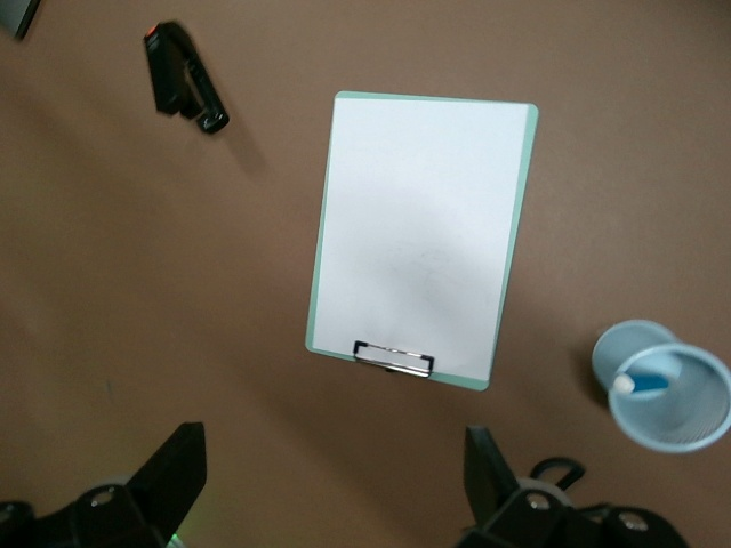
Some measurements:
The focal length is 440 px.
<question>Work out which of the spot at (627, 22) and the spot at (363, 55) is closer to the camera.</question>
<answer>the spot at (627, 22)</answer>
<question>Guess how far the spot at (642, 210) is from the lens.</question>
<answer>0.431 meters</answer>
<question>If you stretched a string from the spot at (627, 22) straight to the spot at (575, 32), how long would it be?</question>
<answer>0.046 meters</answer>
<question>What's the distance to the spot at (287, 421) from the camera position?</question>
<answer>0.569 meters</answer>
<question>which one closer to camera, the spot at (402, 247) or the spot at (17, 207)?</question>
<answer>the spot at (402, 247)</answer>
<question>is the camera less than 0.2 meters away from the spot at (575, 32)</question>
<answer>no</answer>
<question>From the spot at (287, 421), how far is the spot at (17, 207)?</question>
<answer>0.526 meters</answer>
